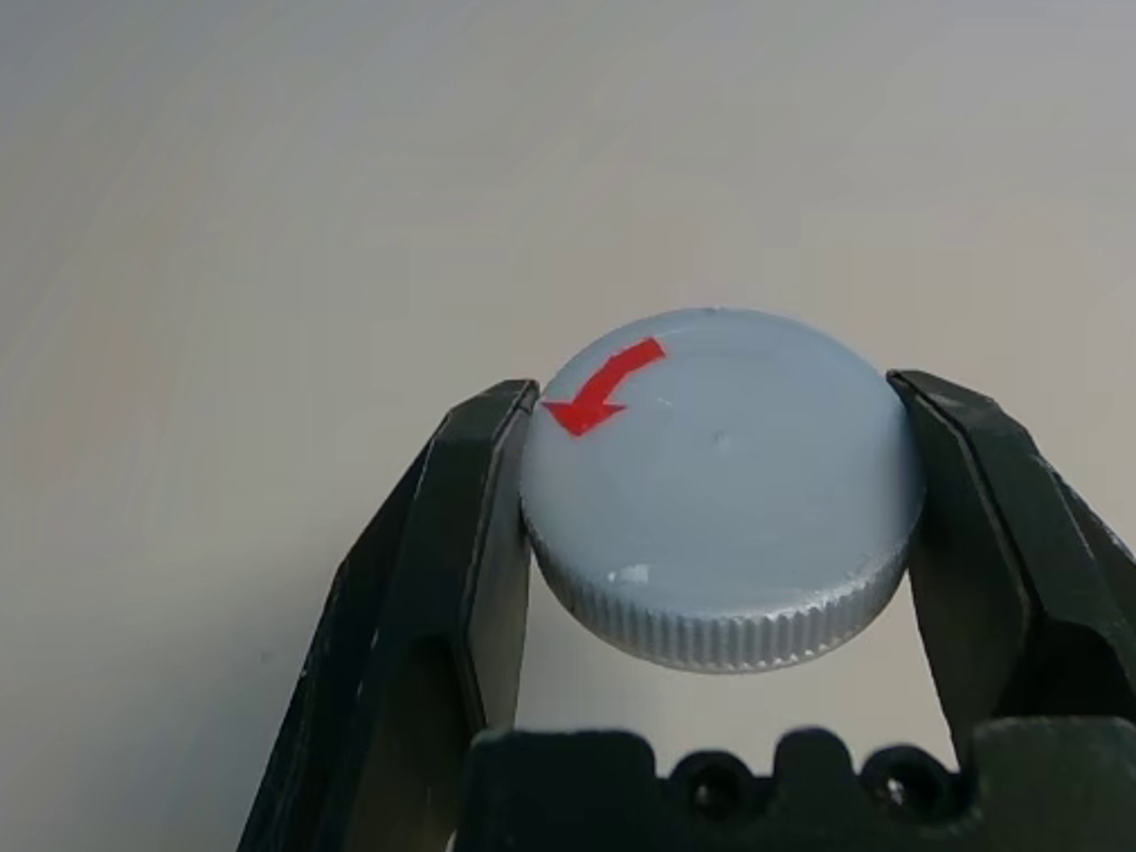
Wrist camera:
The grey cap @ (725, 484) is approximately 4.8 centimetres in width.
